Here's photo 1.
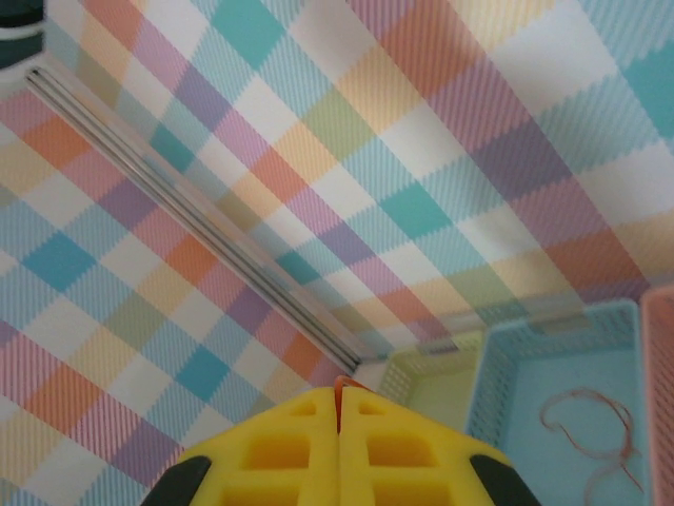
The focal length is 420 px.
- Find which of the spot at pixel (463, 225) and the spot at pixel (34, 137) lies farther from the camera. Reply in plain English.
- My answer is the spot at pixel (34, 137).
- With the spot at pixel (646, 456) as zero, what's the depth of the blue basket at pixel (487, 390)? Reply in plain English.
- 8.6 in more distance.
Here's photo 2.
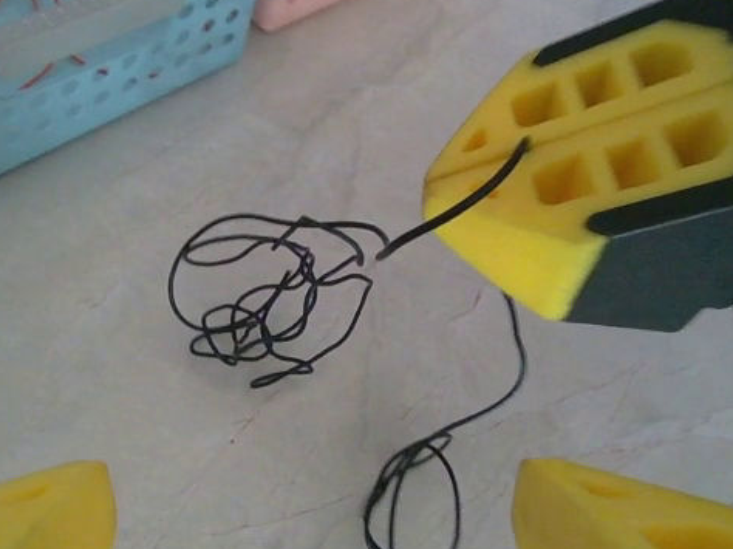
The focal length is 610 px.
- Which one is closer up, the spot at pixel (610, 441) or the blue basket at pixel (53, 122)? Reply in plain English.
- The blue basket at pixel (53, 122) is closer to the camera.
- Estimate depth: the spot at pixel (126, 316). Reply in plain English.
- I'd estimate 9.7 in.
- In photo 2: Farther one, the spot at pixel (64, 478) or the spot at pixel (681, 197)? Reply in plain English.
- That's the spot at pixel (681, 197).
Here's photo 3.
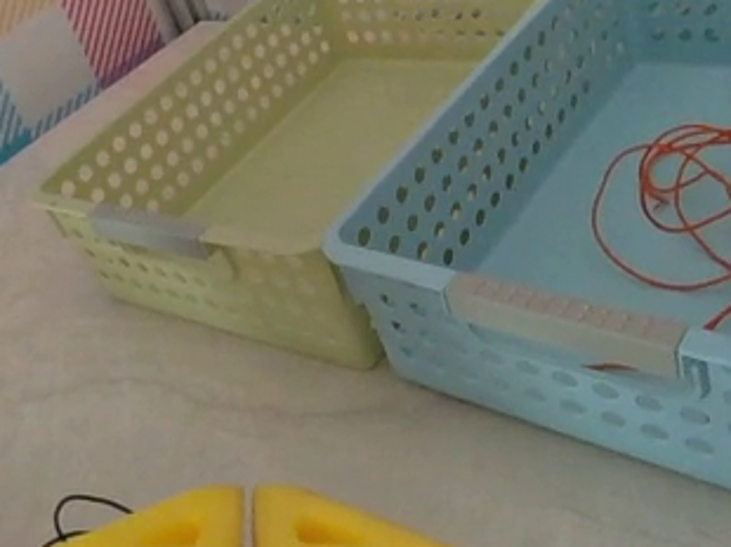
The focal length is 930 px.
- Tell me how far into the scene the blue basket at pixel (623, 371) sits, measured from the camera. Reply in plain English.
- The camera is 12.8 in from the blue basket at pixel (623, 371).
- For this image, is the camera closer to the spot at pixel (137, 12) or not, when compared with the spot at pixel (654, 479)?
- no
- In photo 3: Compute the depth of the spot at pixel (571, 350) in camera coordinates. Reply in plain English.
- Approximately 13.0 in.
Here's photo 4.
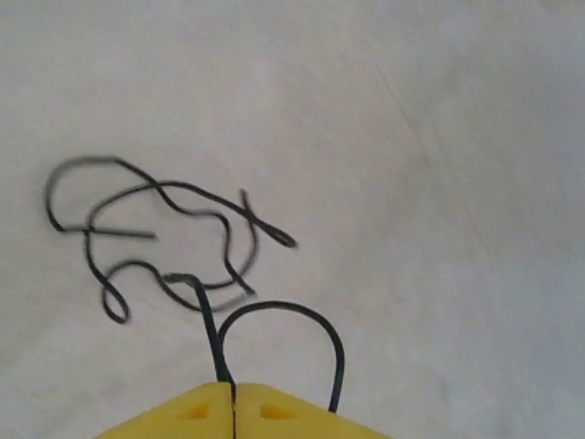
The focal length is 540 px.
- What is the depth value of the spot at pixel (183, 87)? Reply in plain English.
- Estimated at 7.0 in.
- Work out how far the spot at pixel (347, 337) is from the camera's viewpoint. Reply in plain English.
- Maybe 8.9 in.
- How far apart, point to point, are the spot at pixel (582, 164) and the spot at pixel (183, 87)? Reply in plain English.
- It comes to 9.6 in.
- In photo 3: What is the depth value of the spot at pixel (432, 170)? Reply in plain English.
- 16.4 in, roughly.
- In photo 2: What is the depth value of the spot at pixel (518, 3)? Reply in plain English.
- Around 16.5 in.
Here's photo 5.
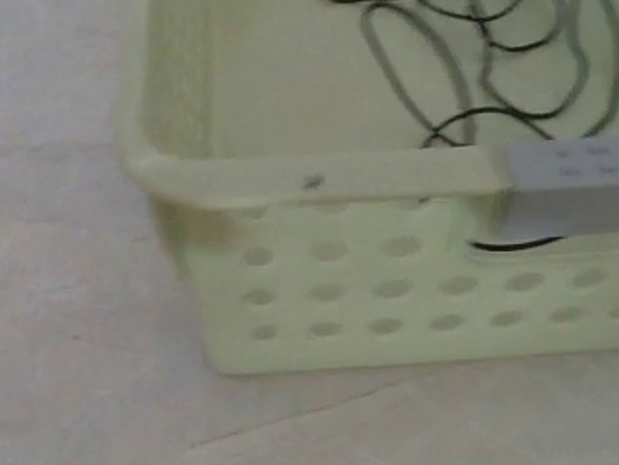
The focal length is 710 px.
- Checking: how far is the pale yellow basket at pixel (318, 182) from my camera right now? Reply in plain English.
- It's roughly 4.6 in from the lens.
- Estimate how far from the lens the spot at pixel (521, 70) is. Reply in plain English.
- That's 10.5 in.
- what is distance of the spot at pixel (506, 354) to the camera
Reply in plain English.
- It's about 7.2 in away.
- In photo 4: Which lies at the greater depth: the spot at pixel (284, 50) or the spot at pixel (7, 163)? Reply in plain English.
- The farther one is the spot at pixel (284, 50).
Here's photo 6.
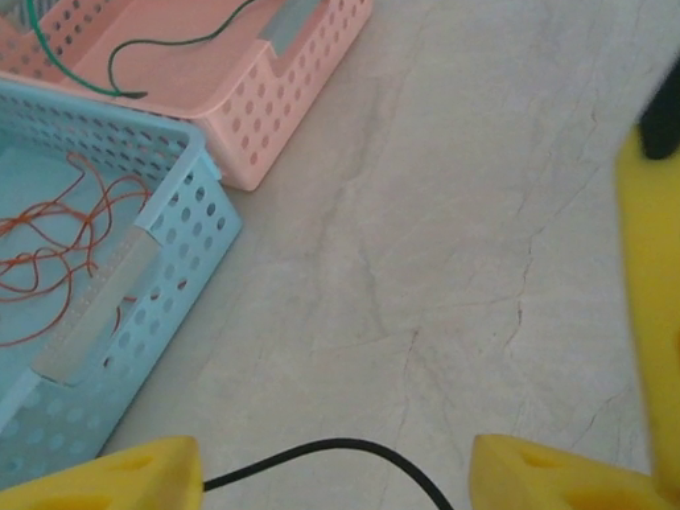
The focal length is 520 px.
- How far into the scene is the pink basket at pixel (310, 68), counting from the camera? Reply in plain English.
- Maybe 14.2 in.
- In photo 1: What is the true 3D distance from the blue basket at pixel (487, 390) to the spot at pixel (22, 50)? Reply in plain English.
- roughly 126.7 in
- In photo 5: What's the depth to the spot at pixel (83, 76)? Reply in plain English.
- Close to 10.6 in.
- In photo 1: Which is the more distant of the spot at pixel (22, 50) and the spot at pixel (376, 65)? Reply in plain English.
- It would be the spot at pixel (22, 50).
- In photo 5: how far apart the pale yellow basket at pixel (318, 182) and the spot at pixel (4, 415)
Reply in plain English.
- I'd say 4.5 in.
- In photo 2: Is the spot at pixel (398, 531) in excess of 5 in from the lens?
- yes
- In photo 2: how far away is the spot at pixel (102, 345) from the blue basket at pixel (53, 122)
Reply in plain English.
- About 3.9 in, straight-line.
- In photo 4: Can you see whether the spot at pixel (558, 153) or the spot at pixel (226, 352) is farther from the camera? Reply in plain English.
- It would be the spot at pixel (558, 153).
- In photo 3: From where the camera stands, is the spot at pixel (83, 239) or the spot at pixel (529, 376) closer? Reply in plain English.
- It looks like the spot at pixel (529, 376) is nearer.
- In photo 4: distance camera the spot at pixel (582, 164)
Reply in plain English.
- About 12.6 in from the camera.
